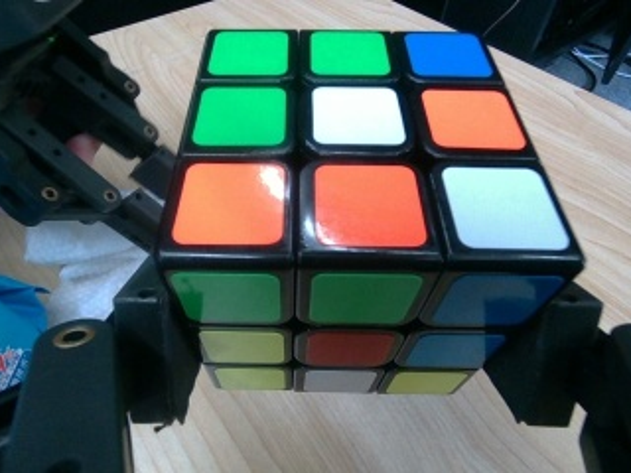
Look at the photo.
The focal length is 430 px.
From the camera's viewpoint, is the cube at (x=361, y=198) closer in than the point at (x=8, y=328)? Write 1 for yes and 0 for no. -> 1
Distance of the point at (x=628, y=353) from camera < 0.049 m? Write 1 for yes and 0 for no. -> 0
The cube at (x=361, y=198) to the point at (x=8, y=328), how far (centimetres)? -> 16.4 cm
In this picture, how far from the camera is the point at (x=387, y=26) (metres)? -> 0.410 m
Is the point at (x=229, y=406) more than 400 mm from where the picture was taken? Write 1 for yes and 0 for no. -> 0
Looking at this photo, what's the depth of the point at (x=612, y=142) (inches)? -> 11.9 in
